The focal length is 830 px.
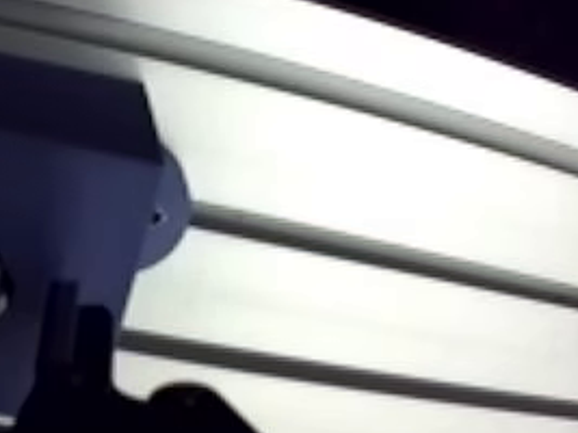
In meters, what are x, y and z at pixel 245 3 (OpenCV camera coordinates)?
(-0.012, -0.062, 0.238)

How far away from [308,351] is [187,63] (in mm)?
111

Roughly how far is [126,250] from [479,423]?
20.1 cm

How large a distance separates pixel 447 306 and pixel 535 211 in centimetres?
4.7

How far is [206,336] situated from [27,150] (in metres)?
0.128

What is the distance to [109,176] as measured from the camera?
0.570ft

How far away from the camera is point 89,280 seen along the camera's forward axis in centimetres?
18.2

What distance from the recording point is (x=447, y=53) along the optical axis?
0.848 ft

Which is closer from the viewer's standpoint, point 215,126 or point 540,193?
point 215,126

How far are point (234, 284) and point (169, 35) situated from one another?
0.085m

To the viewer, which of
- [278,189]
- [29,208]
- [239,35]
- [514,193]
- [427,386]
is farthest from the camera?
[427,386]

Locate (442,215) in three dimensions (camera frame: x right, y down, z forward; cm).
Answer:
(5.3, 0.0, 28.2)

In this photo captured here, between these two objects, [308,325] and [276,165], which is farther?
[308,325]

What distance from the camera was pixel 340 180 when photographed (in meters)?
0.268

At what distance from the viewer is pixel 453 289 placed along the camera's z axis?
29.6 centimetres

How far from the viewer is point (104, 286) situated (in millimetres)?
183

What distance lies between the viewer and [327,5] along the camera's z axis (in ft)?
0.802

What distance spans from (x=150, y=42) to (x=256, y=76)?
35 millimetres

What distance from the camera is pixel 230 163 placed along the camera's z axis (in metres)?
0.257

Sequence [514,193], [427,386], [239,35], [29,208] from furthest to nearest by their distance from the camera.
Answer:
[427,386], [514,193], [239,35], [29,208]

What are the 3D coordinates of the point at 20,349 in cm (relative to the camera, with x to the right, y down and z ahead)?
(-6.2, 3.1, 18.4)

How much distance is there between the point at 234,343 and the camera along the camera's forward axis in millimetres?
284

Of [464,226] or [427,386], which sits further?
[427,386]
